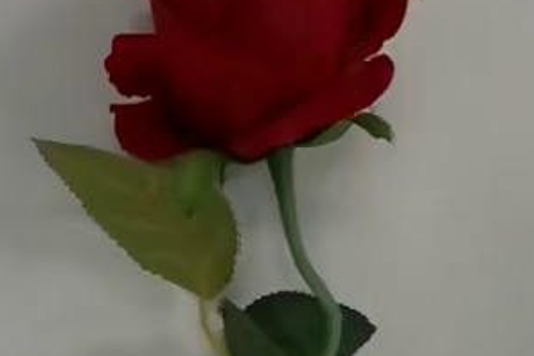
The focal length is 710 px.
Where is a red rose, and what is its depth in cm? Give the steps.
Location: (252, 38)
Endpoints: (107, 58), (404, 16)
Size in the image = sqrt((404 - 107)**2 + (58 - 16)**2) = 300 px
Real size ~ 7.6 cm
Distance from the camera = focal length * real size / size in the image = 710 * 7.6 / 300 = 18.0 cm
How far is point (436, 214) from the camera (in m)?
0.28
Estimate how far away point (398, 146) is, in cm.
27.0
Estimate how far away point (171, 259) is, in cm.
21.2
